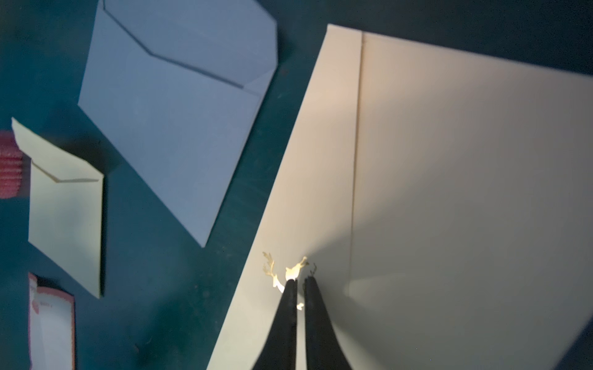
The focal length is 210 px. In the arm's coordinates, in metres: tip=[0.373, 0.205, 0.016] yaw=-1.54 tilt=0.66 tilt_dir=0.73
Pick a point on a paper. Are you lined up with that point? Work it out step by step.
Paper: pixel (52, 341)
Spot straight below the gripper: (303, 286)
Gap right in the image ≈ -0.322 m
Gap up in the image ≈ -0.130 m
Image right, in the arm's axes = (cos(yaw), sin(yaw)) = (cos(-1.54), sin(-1.54)) = (0.031, -1.000)
Image up, in the arm's axes = (-sin(yaw), cos(yaw)) = (1.000, 0.031)
Move = gap right × image right + gap up × image up = -0.322 × (0.031, -1.000) + (-0.130) × (1.000, 0.031) = (-0.140, 0.318) m
Goal = tip + move = (0.373, 0.205) + (-0.140, 0.318) = (0.233, 0.523) m
Distance to move = √((-0.140)² + 0.318²) = 0.347 m
Lined up (within 0.02 m)? 0.347 ≥ 0.02, so no
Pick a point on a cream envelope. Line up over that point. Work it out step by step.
Cream envelope: pixel (66, 181)
Spot straight below the gripper: (303, 286)
Gap right in the image ≈ -0.274 m
Gap up in the image ≈ 0.044 m
Image right, in the arm's axes = (cos(yaw), sin(yaw)) = (cos(-1.54), sin(-1.54)) = (0.031, -1.000)
Image up, in the arm's axes = (-sin(yaw), cos(yaw)) = (1.000, 0.031)
Move = gap right × image right + gap up × image up = -0.274 × (0.031, -1.000) + 0.044 × (1.000, 0.031) = (0.036, 0.275) m
Goal = tip + move = (0.373, 0.205) + (0.036, 0.275) = (0.409, 0.480) m
Distance to move = √(0.036² + 0.275²) = 0.277 m
Lined up before moving (within 0.02 m)? 0.277 ≥ 0.02, so no
